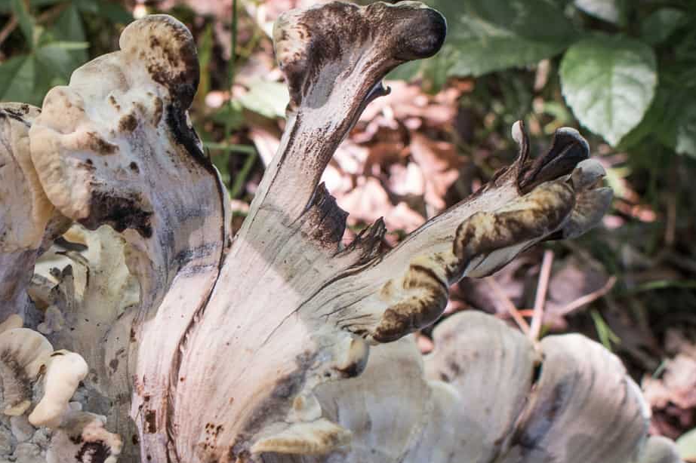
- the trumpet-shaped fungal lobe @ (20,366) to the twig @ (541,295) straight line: 34 cm
